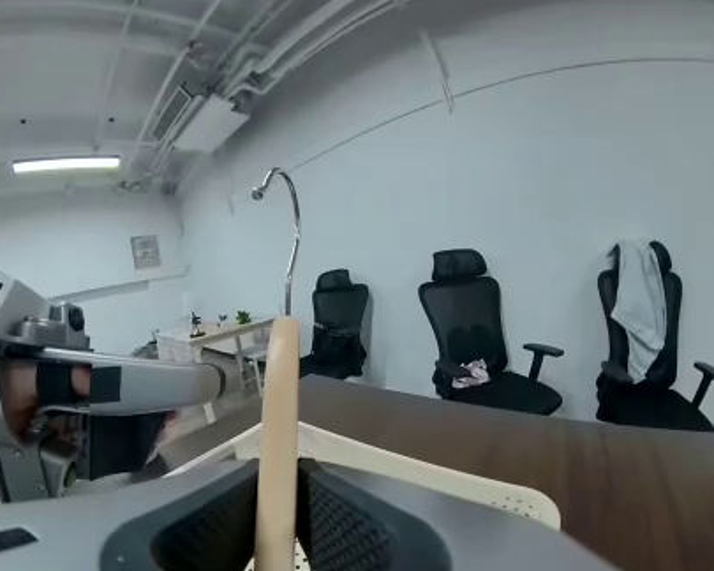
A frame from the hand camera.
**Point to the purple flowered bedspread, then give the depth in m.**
Not in frame.

